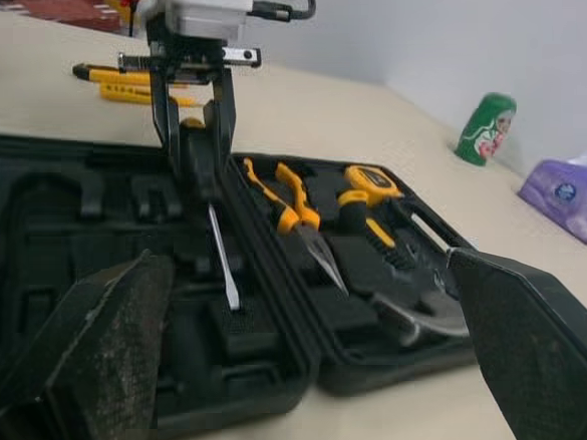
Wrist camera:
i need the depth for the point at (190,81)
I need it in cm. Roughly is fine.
29
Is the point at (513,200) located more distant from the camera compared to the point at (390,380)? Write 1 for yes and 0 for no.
1
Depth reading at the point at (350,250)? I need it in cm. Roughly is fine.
28
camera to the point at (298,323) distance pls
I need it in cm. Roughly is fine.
21
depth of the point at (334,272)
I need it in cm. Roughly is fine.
26
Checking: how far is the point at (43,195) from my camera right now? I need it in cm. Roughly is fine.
26
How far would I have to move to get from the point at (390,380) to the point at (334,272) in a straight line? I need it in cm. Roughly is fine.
7
